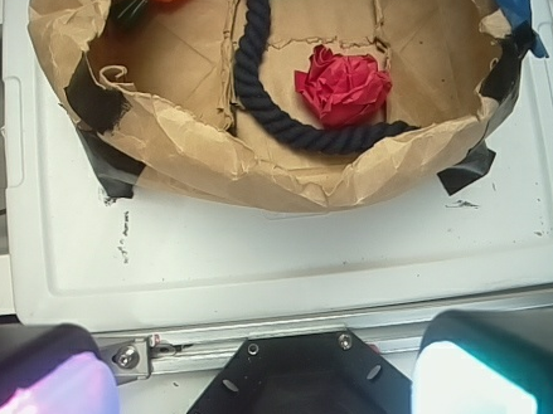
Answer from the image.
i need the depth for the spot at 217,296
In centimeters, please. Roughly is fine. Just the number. 28
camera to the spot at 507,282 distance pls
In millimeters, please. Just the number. 281
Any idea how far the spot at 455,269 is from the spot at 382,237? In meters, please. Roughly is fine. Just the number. 0.05
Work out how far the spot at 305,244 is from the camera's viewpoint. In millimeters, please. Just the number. 281
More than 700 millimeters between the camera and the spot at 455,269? No.
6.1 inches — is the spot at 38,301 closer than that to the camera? No.
